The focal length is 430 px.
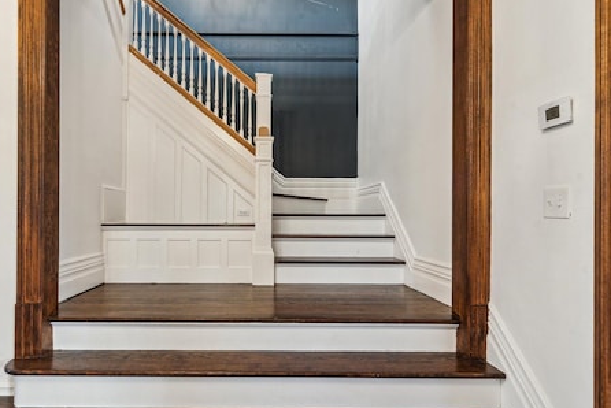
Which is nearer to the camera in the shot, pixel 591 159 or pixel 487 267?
pixel 591 159

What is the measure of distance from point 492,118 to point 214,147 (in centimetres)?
229

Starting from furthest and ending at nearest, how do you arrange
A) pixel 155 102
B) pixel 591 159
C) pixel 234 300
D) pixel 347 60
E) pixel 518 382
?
pixel 347 60
pixel 155 102
pixel 234 300
pixel 518 382
pixel 591 159

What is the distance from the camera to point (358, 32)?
4802 millimetres

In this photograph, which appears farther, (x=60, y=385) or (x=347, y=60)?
(x=347, y=60)

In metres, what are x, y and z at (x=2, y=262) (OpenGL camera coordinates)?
(-1.39, -0.27, -1.85)

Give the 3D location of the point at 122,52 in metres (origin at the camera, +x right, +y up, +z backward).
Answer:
(-1.55, 1.28, -3.50)

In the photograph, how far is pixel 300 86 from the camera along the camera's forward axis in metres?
4.91

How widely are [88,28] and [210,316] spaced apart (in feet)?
6.58

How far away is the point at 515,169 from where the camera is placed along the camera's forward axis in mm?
1849

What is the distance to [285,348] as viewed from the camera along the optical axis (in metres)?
2.01

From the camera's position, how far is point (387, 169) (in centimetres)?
355

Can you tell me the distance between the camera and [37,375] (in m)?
1.68

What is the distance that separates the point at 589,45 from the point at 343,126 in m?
3.52

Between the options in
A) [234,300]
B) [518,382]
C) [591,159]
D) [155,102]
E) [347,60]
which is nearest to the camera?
[591,159]

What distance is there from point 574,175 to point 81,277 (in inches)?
98.2

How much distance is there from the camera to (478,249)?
2.01 meters

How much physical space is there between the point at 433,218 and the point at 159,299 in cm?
166

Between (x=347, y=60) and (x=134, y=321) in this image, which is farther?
(x=347, y=60)

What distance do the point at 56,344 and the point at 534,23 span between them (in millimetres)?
2439

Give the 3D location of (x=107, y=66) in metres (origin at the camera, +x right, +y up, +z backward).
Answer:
(-1.49, 1.04, -3.10)

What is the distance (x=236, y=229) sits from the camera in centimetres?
302

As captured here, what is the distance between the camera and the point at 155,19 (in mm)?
4536
